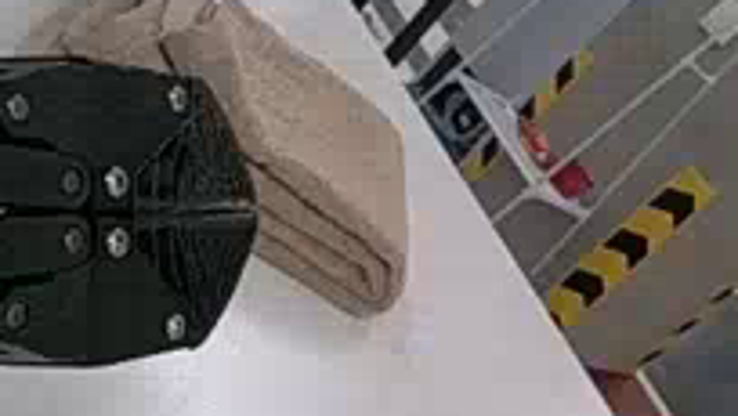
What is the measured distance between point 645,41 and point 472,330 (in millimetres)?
2174

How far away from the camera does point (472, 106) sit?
2951mm

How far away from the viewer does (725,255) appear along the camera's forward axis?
255.5cm

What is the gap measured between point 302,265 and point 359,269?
31mm

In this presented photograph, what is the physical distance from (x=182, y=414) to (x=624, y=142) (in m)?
2.233

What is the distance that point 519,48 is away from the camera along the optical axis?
2.824 meters

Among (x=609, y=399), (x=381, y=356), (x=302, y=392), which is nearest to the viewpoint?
(x=302, y=392)

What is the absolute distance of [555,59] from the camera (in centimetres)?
269.5

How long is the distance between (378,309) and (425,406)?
0.061 metres

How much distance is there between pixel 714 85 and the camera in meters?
2.198

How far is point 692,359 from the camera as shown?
379.7 cm

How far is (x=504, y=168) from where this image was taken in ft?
8.899

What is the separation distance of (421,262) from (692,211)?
1904 millimetres

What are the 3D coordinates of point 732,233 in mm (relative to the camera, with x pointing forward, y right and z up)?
(2453, 1209, -85)

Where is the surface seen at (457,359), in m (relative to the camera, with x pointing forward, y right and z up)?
(0.482, 0.056, -0.093)

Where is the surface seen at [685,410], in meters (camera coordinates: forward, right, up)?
(3.182, 1.351, -0.873)

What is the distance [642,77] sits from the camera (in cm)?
240.8

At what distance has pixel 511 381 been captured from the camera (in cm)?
50.1

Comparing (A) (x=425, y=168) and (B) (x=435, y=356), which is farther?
(A) (x=425, y=168)

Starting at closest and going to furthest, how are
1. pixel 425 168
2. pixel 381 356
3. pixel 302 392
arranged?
pixel 302 392 < pixel 381 356 < pixel 425 168

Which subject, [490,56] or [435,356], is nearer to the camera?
[435,356]

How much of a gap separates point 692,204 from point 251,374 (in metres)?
2.107

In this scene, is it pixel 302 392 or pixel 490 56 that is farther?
pixel 490 56
